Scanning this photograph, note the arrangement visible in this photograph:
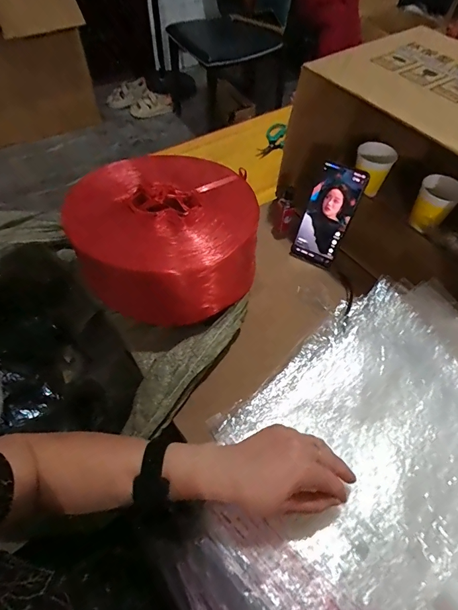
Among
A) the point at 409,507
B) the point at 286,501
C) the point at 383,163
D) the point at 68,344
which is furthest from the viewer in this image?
the point at 68,344

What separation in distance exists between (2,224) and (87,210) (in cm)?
21.6

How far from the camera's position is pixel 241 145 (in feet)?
2.871

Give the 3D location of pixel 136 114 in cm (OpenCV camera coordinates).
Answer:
(-50.2, -103.0, 201.3)

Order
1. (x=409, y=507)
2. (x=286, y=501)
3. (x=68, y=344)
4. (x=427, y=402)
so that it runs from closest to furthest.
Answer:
(x=286, y=501) < (x=409, y=507) < (x=427, y=402) < (x=68, y=344)

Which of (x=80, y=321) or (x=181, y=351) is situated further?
(x=80, y=321)

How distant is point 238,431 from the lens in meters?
0.456

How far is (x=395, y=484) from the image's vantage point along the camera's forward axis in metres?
0.430

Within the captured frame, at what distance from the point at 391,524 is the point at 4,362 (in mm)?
729

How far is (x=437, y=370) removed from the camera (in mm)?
508

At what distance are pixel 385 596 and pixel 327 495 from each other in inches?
4.38

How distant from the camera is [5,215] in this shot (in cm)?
65.9

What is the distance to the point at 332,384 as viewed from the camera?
0.485 m

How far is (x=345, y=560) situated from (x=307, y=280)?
38.7cm

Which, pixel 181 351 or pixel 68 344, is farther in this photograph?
pixel 68 344

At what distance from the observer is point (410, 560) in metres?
0.386

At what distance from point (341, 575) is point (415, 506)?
115mm

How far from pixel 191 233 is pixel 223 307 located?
0.125 metres

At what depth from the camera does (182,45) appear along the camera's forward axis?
1.949 metres

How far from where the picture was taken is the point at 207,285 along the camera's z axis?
1.671 feet

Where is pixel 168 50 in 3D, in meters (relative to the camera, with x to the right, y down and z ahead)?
(-0.318, -1.334, 1.957)

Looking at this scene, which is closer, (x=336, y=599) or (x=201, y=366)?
(x=336, y=599)

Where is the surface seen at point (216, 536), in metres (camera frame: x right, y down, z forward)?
(-0.014, 0.248, 0.400)
